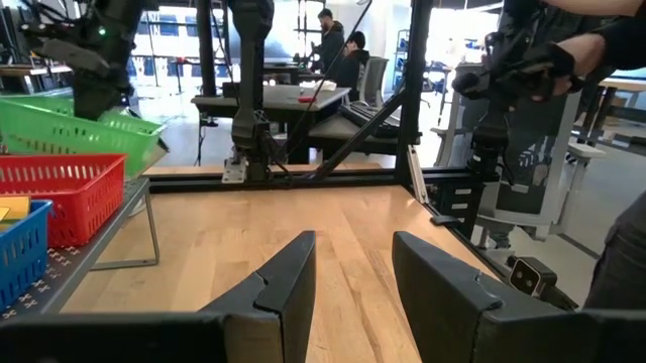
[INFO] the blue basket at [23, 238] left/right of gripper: left
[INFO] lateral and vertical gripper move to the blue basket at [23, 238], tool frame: left by 22.7 centimeters; down by 6.0 centimeters
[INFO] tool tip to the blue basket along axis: 10.8 centimeters
